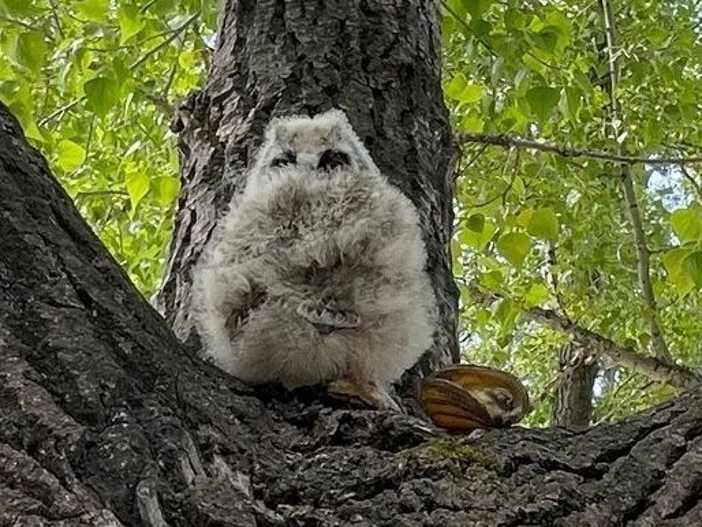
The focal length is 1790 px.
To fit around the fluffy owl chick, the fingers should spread 0.20 m.
